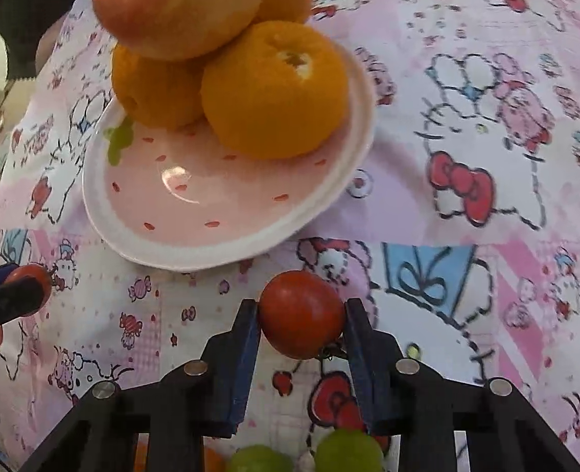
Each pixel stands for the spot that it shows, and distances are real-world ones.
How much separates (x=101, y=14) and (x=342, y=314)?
0.521 ft

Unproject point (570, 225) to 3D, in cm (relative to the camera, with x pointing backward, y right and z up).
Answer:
(-12.7, 16.0, 0.5)

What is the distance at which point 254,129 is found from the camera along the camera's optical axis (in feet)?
0.48

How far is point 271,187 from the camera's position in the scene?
180 millimetres

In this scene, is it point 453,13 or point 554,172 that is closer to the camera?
point 554,172

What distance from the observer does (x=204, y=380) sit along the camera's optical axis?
0.07 meters

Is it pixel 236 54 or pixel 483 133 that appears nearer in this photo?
pixel 236 54

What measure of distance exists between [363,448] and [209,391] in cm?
8.5

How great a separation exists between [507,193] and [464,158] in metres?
0.03

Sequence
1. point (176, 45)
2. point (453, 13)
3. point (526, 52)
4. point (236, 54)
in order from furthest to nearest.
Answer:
1. point (453, 13)
2. point (526, 52)
3. point (236, 54)
4. point (176, 45)

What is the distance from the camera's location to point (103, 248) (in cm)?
18.9

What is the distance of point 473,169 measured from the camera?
0.15 m

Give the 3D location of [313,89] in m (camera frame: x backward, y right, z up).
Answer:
(-0.134, 0.010, 0.067)

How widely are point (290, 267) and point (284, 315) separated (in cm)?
5.9

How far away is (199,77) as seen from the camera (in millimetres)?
163

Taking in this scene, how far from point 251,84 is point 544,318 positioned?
0.19 meters

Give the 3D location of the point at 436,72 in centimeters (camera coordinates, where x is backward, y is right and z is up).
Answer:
(-17.9, 10.0, 11.2)

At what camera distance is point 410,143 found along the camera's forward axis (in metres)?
0.17

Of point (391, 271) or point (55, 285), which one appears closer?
point (391, 271)

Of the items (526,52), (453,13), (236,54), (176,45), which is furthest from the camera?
(453,13)

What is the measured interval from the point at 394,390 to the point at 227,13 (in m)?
0.15

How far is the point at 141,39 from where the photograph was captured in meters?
0.10

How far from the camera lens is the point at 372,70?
0.605ft
